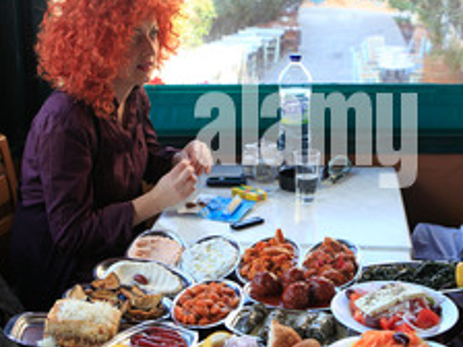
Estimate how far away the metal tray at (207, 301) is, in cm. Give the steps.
Edge pixels: (171, 313), (242, 296)
Physical span ~ 16.4 cm
Apparent span = sqrt((242 - 171)**2 + (313 - 296)**2) = 73 px
Focal length ~ 700 px
Distance from the camera = focal length * physical span / apparent span = 700 * 16.4 / 73 = 157.3 cm
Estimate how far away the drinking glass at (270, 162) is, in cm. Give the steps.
Edge pixels: (272, 141), (265, 184)
Physical span ~ 15.2 cm
Apparent span = sqrt((272 - 265)**2 + (184 - 141)**2) = 44 px
Distance from the camera = focal length * physical span / apparent span = 700 * 15.2 / 44 = 241.8 cm
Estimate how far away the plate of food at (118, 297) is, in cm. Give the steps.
Edge pixels: (81, 284), (163, 317)
Physical span ~ 18.9 cm
Apparent span = sqrt((163 - 81)**2 + (317 - 284)**2) = 88 px
Distance from the camera = focal length * physical span / apparent span = 700 * 18.9 / 88 = 150.3 cm
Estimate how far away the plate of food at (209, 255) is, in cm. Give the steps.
Edge pixels: (181, 258), (239, 258)
Physical span ~ 14.8 cm
Apparent span = 239 - 181 = 58 px
Distance from the camera = focal length * physical span / apparent span = 700 * 14.8 / 58 = 178.6 cm
